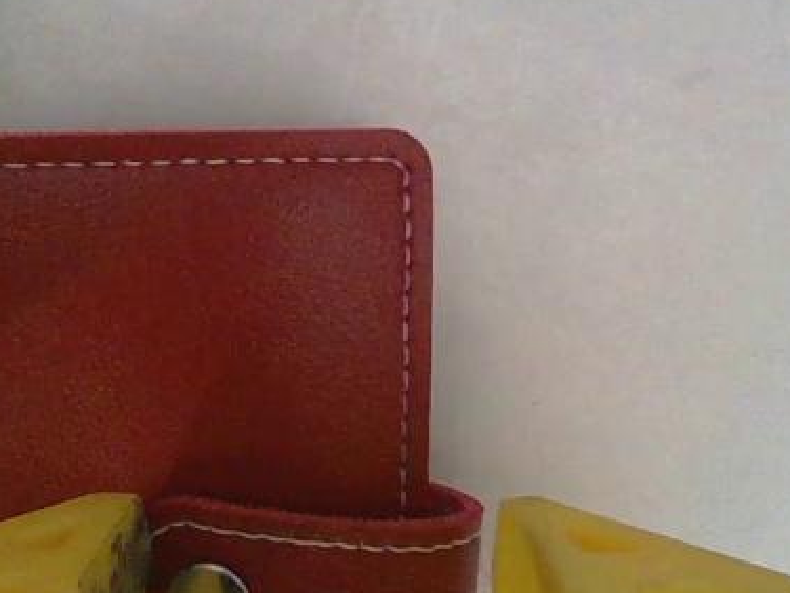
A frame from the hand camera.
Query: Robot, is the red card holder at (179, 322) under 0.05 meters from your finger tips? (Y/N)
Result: Y.
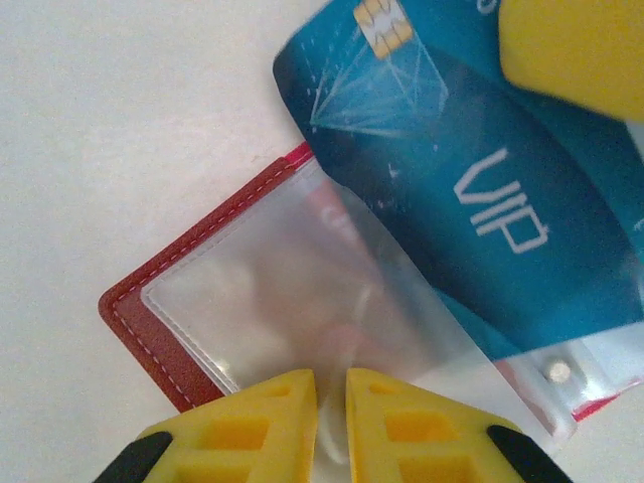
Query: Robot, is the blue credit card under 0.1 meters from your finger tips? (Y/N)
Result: Y.
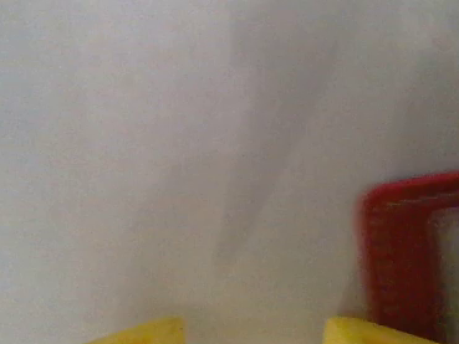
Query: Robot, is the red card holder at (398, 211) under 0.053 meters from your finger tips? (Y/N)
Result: Y.
